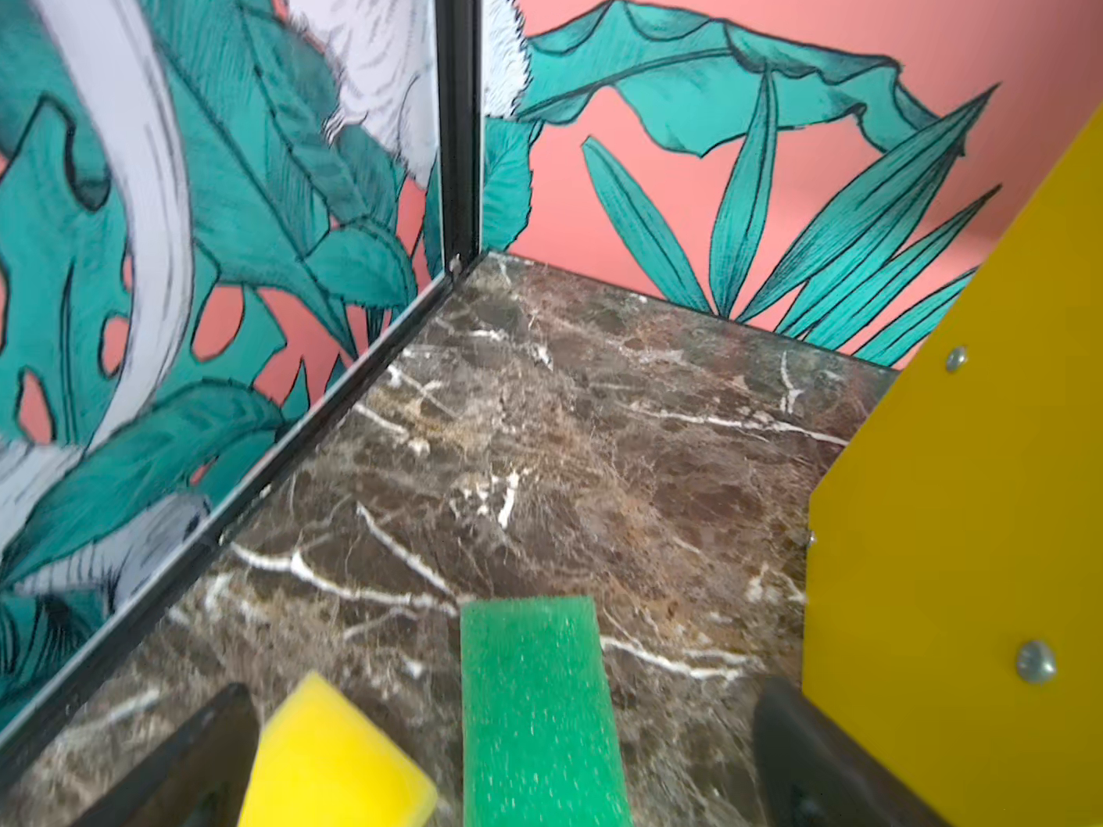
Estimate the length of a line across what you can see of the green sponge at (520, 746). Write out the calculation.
True size ≈ 6.6 cm
Opposite edges: (465, 748), (618, 745)
Size in the image = √((618 - 465)² + (748 - 745)²) = 153 px
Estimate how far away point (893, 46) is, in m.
0.35
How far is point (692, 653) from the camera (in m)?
0.28
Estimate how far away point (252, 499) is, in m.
0.38
